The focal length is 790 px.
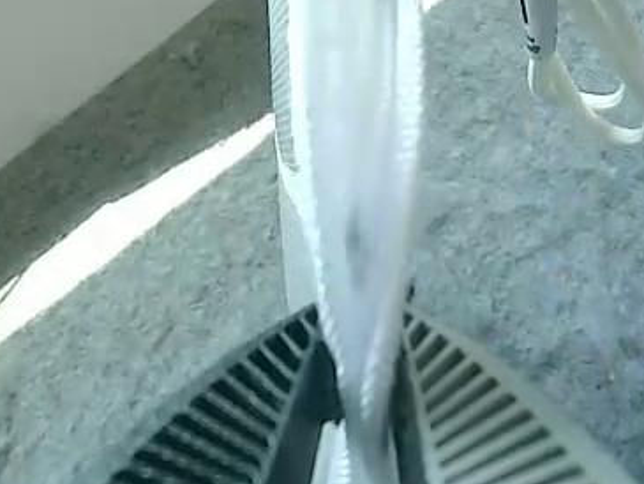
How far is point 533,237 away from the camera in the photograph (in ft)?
1.026

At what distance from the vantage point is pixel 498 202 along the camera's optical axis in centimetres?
33.0

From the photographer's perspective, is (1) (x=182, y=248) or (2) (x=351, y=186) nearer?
(2) (x=351, y=186)

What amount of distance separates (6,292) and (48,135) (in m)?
0.119

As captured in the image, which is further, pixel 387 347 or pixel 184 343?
pixel 184 343

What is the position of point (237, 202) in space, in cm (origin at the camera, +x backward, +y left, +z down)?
(-40.2, 4.2, -2.0)

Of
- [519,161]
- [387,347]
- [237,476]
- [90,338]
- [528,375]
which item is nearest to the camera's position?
[237,476]

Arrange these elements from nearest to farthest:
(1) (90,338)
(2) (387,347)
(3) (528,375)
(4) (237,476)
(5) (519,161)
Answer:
(4) (237,476) < (2) (387,347) < (3) (528,375) < (5) (519,161) < (1) (90,338)

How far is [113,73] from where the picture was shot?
0.533 metres

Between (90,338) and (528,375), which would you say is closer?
(528,375)

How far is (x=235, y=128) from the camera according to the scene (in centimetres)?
43.8

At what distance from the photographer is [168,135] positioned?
0.460 m

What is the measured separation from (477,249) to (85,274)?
20.9 centimetres

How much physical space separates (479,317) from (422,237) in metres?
0.049

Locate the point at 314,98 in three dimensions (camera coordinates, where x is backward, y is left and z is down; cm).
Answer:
(-12.9, 0.1, -2.3)

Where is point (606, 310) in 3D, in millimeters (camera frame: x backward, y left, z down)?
(-282, -102, 24)

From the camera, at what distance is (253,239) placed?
15.08 inches

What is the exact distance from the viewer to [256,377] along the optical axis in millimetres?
116

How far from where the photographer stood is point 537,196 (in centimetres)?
32.3

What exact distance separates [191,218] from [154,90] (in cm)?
12.1

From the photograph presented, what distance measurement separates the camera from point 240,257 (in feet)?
1.245

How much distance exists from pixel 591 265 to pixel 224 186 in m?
0.196
